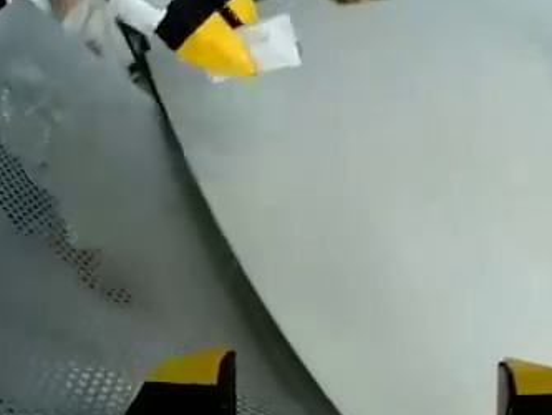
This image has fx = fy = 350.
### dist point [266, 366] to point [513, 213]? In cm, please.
14.8 cm

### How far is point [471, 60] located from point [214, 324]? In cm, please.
26.9 cm

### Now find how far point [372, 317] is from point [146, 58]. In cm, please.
36.4 cm

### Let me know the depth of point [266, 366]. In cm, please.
15.0 cm

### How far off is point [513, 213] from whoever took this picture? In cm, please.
15.5 cm

